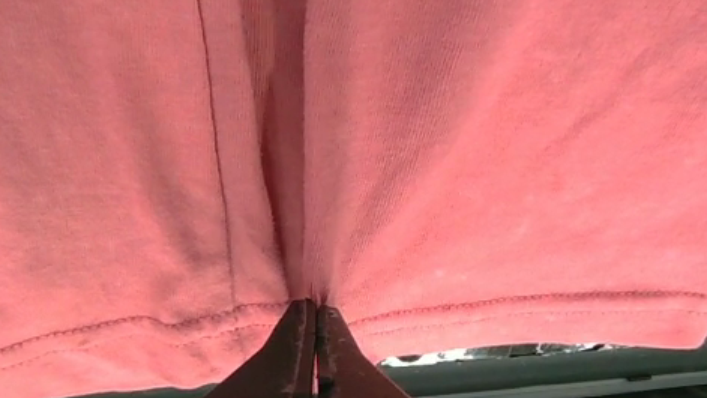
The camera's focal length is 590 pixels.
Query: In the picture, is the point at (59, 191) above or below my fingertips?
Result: In the picture, the point at (59, 191) is above the fingertips.
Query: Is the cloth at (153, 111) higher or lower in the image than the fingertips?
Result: In the image, the cloth at (153, 111) appears higher than the fingertips.
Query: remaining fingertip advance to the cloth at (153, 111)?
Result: Roughly 2.2 centimetres.
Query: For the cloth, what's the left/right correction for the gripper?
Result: About 3.5 centimetres to the left.
